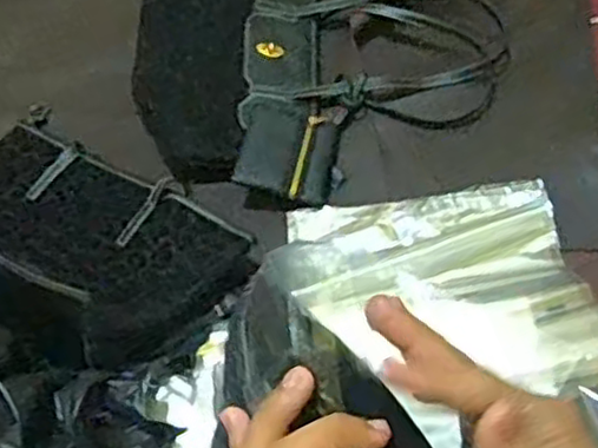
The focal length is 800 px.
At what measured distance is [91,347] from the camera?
2.586 feet

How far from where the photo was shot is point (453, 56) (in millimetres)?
1094

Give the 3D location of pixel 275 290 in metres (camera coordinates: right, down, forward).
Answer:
(-0.023, 0.075, 0.896)

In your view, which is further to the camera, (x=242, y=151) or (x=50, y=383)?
(x=242, y=151)

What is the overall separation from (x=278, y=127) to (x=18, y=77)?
84.6 centimetres

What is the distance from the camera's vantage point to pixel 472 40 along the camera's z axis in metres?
1.09

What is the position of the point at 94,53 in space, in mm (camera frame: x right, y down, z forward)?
(-392, -331, 1685)

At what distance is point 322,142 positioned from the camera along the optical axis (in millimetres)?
1003

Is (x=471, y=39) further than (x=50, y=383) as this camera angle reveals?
Yes

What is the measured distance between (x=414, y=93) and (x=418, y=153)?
0.09 meters

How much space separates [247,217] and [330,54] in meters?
0.31

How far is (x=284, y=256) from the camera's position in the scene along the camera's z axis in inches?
36.32

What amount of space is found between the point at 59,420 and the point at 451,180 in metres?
0.53

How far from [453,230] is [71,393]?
1.478 feet

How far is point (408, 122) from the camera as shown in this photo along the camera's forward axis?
1.03 metres

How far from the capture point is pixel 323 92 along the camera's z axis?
1044 mm

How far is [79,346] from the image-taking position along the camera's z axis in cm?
78.6

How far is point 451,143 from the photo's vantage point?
39.90 inches

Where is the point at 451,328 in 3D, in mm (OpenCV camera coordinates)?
(166, 113, 850)

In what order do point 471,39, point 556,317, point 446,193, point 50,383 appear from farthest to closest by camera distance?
point 471,39 > point 446,193 > point 556,317 > point 50,383

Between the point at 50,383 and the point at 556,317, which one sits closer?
the point at 50,383

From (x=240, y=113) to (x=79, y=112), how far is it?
2.292ft

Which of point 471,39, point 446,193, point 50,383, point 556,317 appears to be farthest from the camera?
point 471,39
